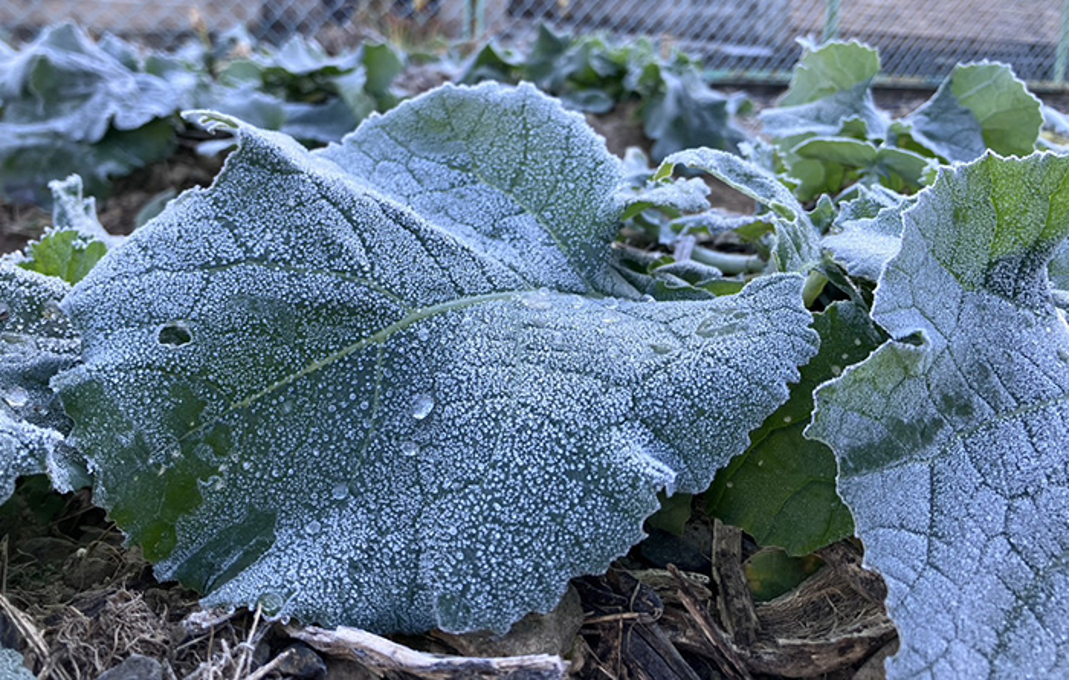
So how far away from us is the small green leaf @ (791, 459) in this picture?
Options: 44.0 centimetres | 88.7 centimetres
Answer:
44.0 centimetres
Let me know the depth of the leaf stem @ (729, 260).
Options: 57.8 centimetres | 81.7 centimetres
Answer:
57.8 centimetres
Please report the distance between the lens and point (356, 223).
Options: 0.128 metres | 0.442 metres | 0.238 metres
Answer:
0.442 metres
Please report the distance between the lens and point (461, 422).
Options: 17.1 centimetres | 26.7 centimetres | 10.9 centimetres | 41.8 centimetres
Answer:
41.8 centimetres
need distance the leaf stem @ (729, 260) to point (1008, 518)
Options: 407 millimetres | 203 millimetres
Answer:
203 millimetres
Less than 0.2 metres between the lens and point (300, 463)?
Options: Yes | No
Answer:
No
